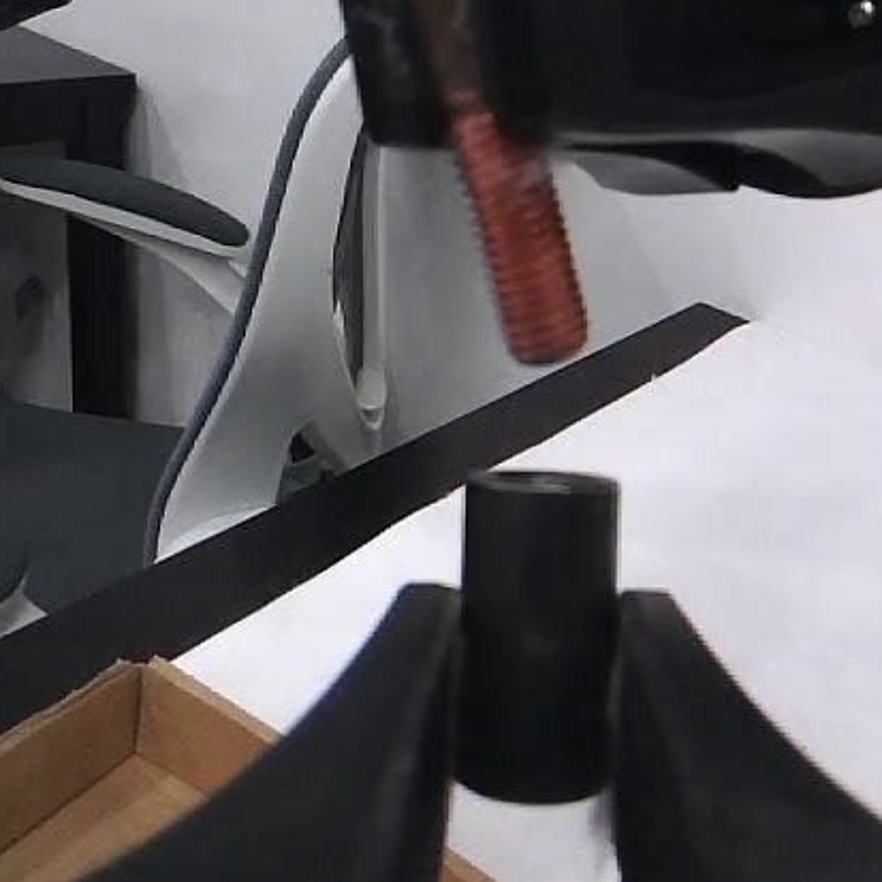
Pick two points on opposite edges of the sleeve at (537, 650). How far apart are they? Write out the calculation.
Real size ≈ 3.4 cm
Edge pixels: (534, 804), (542, 471)
Size in pixels = √((542 − 534)² + (804 − 471)²) = 333 px
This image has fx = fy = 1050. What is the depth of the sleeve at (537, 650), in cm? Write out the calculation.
Distance from the camera = focal length × real size / size in pixels = 1050 × 3.4 / 333 = 10.7 cm
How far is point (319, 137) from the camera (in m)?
0.53
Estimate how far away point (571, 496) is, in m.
0.11
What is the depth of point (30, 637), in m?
0.43
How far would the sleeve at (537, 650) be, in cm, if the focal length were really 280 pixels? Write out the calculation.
Distance from the camera = focal length × real size / size in pixels = 280 × 3.4 / 333 = 2.9 cm
